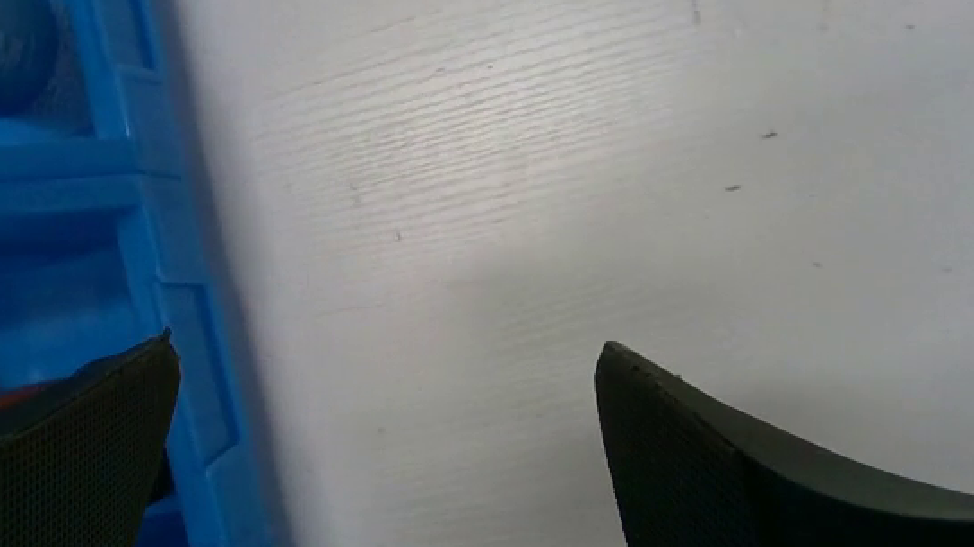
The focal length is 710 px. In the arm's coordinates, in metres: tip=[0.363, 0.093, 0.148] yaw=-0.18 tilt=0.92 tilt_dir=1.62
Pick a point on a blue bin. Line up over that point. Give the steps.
Blue bin: pixel (17, 246)
Going straight down, the gripper lands at: (494, 321)
Gap right in the picture: about -0.178 m
Gap up in the picture: about 0.029 m
Picture right, in the arm's axes = (cos(yaw), sin(yaw)) = (cos(-0.18), sin(-0.18)) = (0.984, -0.179)
Picture up, in the arm's axes = (-sin(yaw), cos(yaw)) = (0.179, 0.984)
Move = gap right * picture right + gap up * picture up = -0.178 * (0.984, -0.179) + 0.029 * (0.179, 0.984) = (-0.170, 0.060) m
Goal = tip + move = (0.363, 0.093) + (-0.170, 0.060) = (0.193, 0.153) m
Distance to move = sqrt((-0.170)^2 + 0.060^2) = 0.180 m
Already lined up (within 0.02 m)? 0.180 >= 0.02, so no
